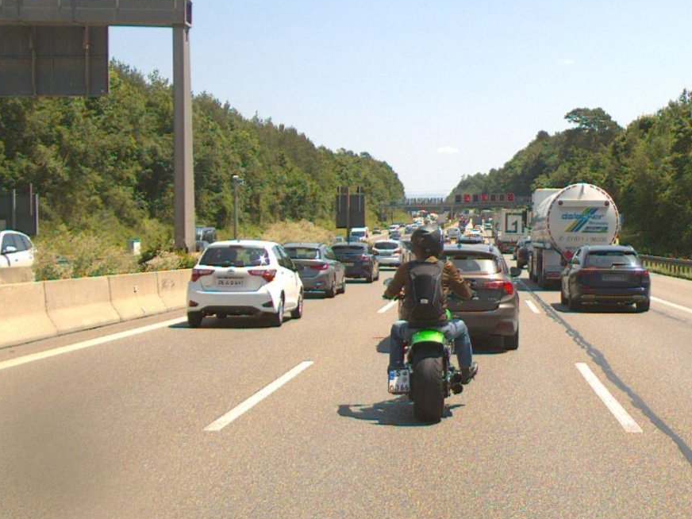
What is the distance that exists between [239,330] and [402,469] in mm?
14189

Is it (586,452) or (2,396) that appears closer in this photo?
(586,452)

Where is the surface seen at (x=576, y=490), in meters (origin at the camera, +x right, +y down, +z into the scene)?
(1.41, 1.36, 7.81)

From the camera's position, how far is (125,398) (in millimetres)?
12815

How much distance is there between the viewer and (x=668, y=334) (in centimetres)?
2132

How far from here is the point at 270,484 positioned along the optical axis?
27.2 ft

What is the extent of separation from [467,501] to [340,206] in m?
72.7

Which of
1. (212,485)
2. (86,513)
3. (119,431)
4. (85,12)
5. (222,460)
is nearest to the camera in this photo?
(86,513)

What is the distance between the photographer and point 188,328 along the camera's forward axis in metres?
23.1

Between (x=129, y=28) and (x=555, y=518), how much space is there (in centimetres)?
2989

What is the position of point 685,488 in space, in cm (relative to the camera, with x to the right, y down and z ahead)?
(213, 137, 789)

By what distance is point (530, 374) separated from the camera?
48.8 feet

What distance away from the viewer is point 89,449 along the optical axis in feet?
31.9

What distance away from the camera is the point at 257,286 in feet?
74.8

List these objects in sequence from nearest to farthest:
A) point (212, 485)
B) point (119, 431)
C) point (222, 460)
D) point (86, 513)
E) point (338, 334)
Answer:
point (86, 513)
point (212, 485)
point (222, 460)
point (119, 431)
point (338, 334)

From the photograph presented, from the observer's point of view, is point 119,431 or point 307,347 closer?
point 119,431

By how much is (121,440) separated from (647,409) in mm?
4837

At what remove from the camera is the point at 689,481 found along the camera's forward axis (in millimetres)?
8124

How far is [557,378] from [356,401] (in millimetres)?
3049

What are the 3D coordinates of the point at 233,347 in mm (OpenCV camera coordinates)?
(-1611, 1211, 19024)

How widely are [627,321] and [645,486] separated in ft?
56.5

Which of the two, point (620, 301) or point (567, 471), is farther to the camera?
point (620, 301)

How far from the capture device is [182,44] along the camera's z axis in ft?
113
